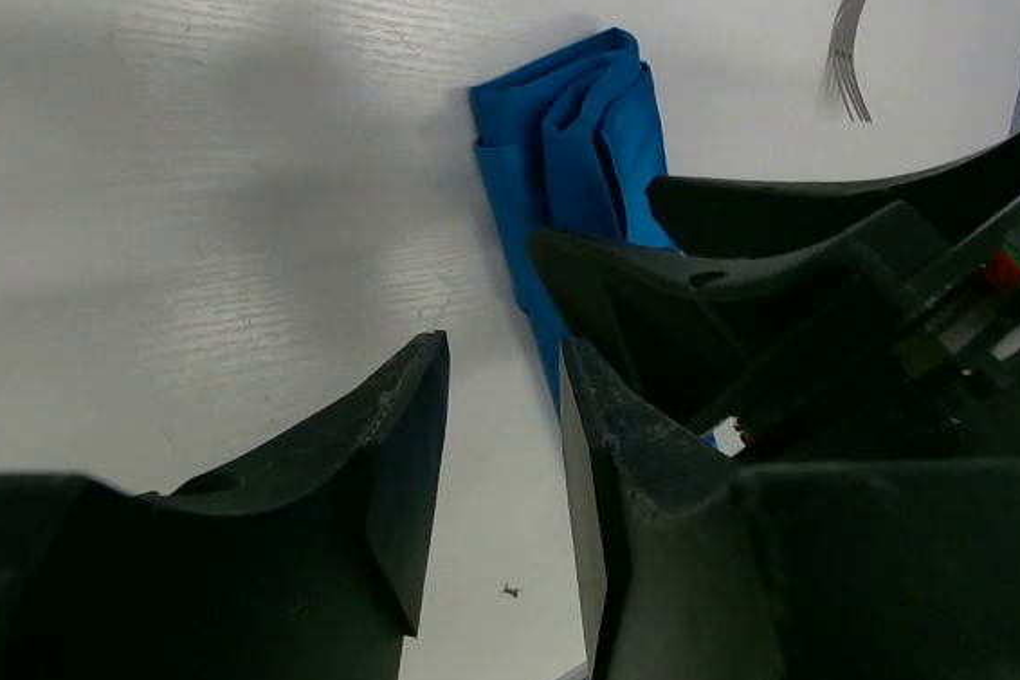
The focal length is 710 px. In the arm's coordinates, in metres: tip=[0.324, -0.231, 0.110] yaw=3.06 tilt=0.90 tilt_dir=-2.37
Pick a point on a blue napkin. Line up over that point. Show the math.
Blue napkin: pixel (570, 143)
Where the gripper would land: (309, 258)
Gap right in the image ≈ 0.080 m
Gap up in the image ≈ 0.034 m
Image right, in the arm's axes = (cos(yaw), sin(yaw)) = (cos(3.06), sin(3.06)) = (-0.997, 0.082)
Image up, in the arm's axes = (-sin(yaw), cos(yaw)) = (-0.082, -0.997)
Move = gap right * image right + gap up * image up = 0.080 * (-0.997, 0.082) + 0.034 * (-0.082, -0.997) = (-0.083, -0.027) m
Goal = tip + move = (0.324, -0.231) + (-0.083, -0.027) = (0.241, -0.258) m
Distance to move = sqrt((-0.083)^2 + (-0.027)^2) = 0.087 m
Lined up to begin with (within 0.02 m)? 0.087 >= 0.02, so no
